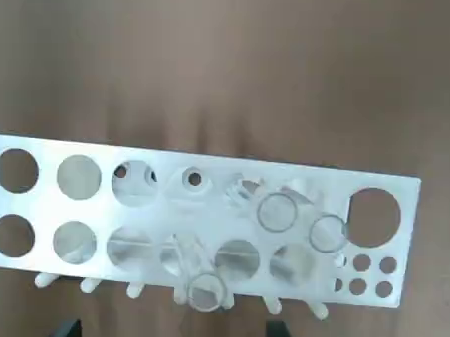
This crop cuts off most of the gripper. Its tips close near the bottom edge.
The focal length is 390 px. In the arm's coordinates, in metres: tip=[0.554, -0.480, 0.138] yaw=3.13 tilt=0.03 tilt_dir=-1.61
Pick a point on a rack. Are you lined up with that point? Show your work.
Rack: pixel (25, 207)
Going straight down, the gripper lands at: (181, 295)
Error right in the picture ≈ -0.079 m
Error up in the picture ≈ 0.047 m
Picture right, in the arm's axes = (cos(yaw), sin(yaw)) = (cos(3.13), sin(3.13)) = (-1.000, 0.012)
Picture up, in the arm's axes = (-sin(yaw), cos(yaw)) = (-0.012, -1.000)
Move = error right × picture right + error up × picture up = -0.079 × (-1.000, 0.012) + 0.047 × (-0.012, -1.000) = (0.078, -0.048) m
Target = tip + move = (0.554, -0.480) + (0.078, -0.048) = (0.632, -0.528) m
Distance to move = √(0.078² + (-0.048)²) = 0.092 m
Lined up (within 0.02 m)? 0.092 ≥ 0.02, so no
